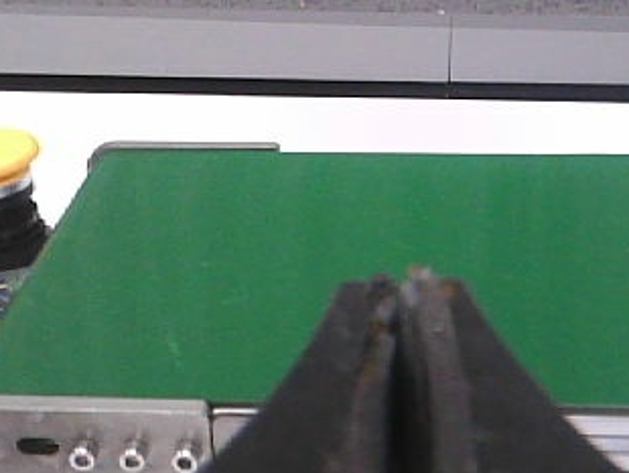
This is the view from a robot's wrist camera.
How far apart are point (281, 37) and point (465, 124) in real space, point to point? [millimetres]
129 mm
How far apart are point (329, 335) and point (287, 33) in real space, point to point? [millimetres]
524 mm
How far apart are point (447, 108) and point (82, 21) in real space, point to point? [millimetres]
233 mm
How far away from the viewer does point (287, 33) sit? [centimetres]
61 cm
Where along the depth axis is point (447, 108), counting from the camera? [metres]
0.60 m
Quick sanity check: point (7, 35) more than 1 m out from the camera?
No
